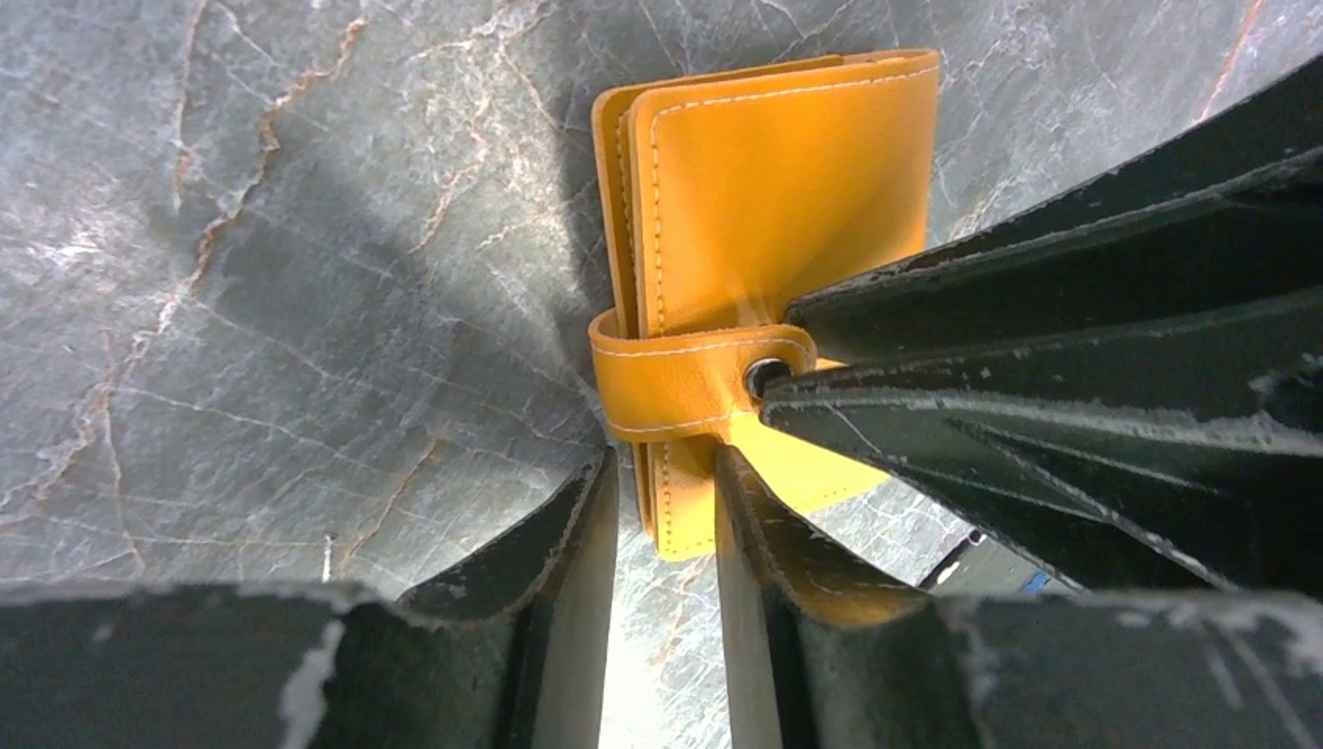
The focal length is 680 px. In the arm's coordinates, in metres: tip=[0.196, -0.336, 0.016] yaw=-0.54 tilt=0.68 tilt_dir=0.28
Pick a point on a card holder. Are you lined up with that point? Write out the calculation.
Card holder: pixel (765, 163)
Spot straight below the gripper: (663, 460)
Offset right in the picture ≈ 0.014 m
Offset up in the picture ≈ 0.063 m
Picture right, in the arm's axes = (cos(yaw), sin(yaw)) = (cos(-0.54), sin(-0.54)) = (0.858, -0.514)
Picture up, in the arm's axes = (-sin(yaw), cos(yaw)) = (0.514, 0.858)
Move = offset right × picture right + offset up × picture up = 0.014 × (0.858, -0.514) + 0.063 × (0.514, 0.858) = (0.044, 0.047) m
Target = tip + move = (0.196, -0.336) + (0.044, 0.047) = (0.240, -0.289) m
Distance to move = √(0.044² + 0.047²) = 0.064 m
Lined up (within 0.02 m)? 0.064 ≥ 0.02, so no
